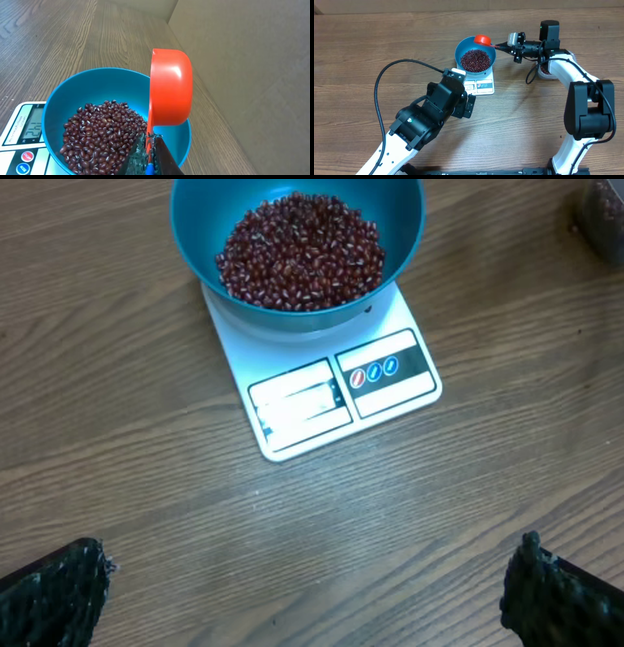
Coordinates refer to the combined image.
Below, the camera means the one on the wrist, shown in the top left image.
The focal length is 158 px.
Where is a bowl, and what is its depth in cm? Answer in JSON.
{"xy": [97, 83], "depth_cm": 23.3}
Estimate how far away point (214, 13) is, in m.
0.53
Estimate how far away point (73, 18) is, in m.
0.54
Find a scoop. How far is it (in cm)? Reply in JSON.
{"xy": [169, 87], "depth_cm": 10.1}
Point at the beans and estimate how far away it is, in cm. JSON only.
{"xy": [97, 131], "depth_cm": 20.2}
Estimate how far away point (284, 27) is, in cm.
31.5
